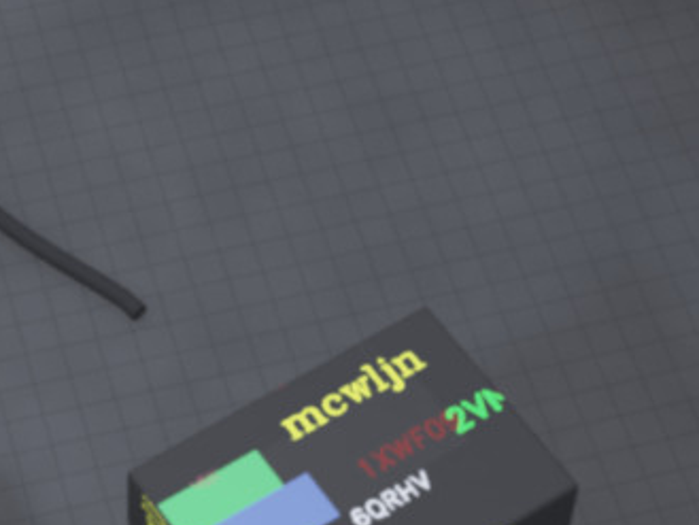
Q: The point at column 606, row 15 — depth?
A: 104.0 centimeters
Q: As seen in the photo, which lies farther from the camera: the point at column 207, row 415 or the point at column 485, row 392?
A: the point at column 207, row 415
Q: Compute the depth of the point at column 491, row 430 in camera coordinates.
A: 74.1 centimeters
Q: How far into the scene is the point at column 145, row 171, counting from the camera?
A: 99.0 centimeters
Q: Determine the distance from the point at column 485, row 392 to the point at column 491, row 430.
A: 1.1 centimeters
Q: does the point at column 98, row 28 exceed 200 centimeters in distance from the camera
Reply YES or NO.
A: NO
